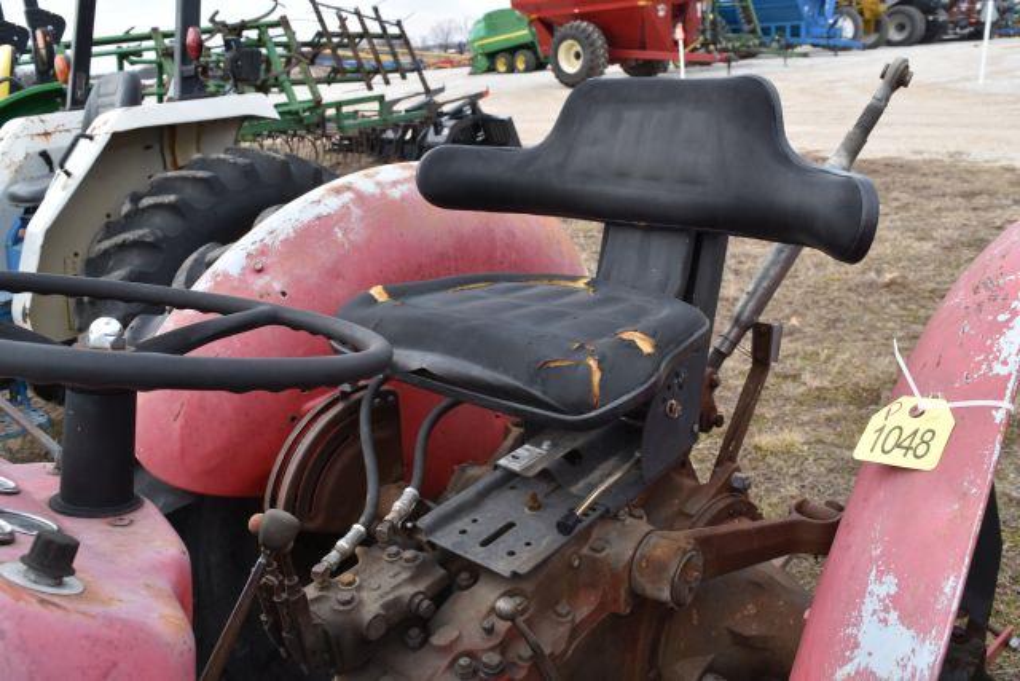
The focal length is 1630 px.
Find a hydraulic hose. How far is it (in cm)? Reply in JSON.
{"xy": [370, 490], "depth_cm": 190.9}
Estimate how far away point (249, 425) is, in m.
2.11
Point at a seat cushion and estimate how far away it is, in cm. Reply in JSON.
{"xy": [531, 338], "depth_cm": 190.4}
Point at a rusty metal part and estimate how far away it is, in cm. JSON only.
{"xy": [727, 551], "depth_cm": 198.1}
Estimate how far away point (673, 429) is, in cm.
199.9
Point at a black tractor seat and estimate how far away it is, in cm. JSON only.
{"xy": [646, 254], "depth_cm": 223.8}
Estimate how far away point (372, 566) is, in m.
1.87
